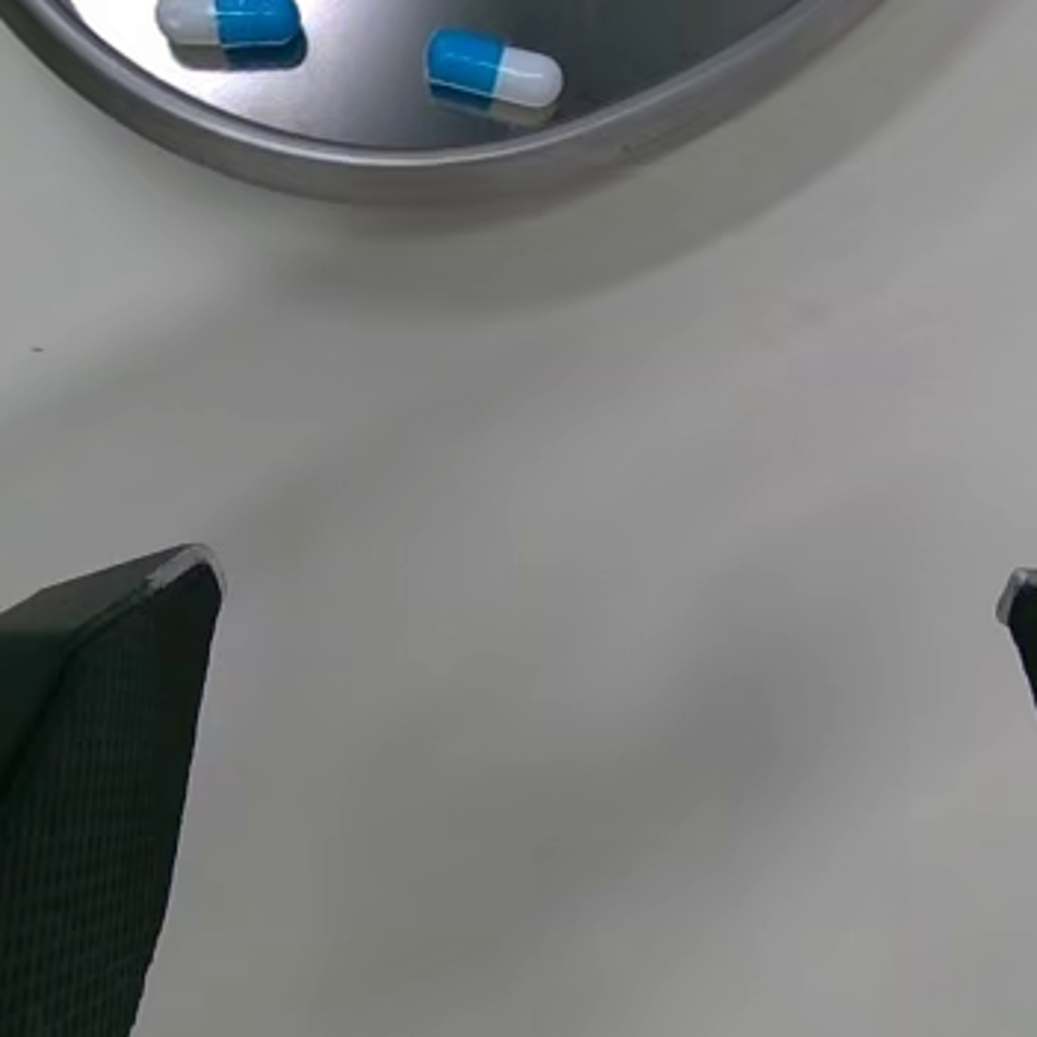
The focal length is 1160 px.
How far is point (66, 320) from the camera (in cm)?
15.8
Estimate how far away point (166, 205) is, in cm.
16.1
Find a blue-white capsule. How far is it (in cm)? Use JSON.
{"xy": [226, 19], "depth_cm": 16.3}
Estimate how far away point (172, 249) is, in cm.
16.1
